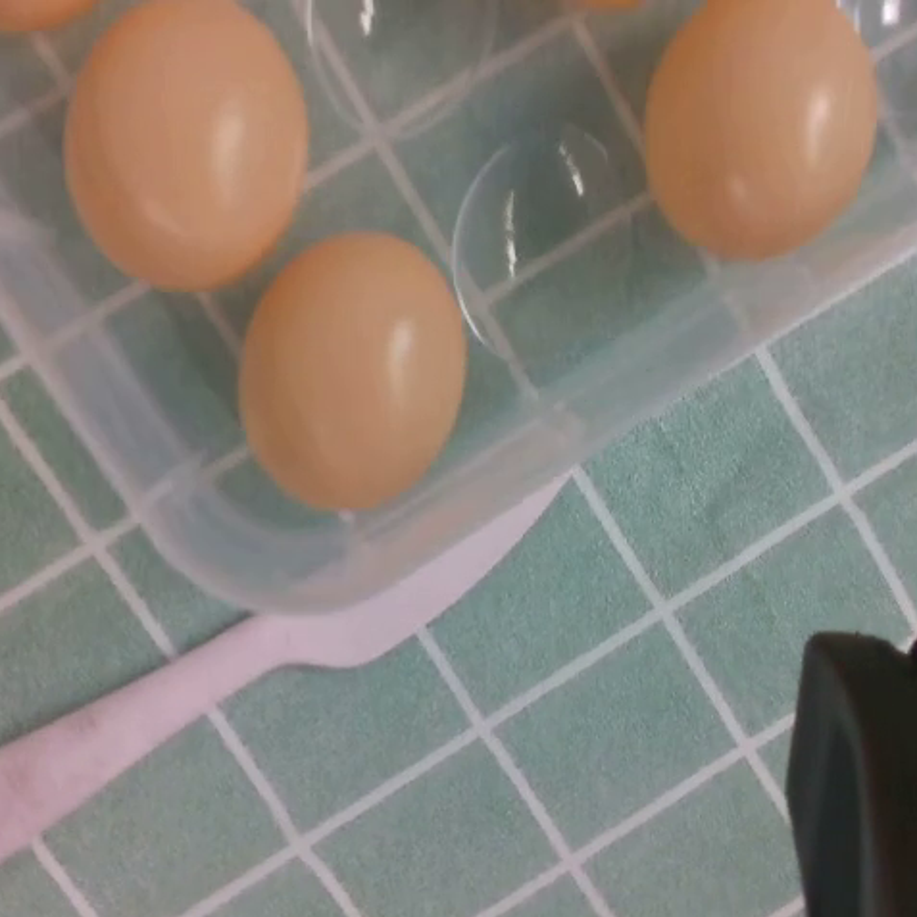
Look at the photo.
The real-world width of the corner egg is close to 4 centimetres.
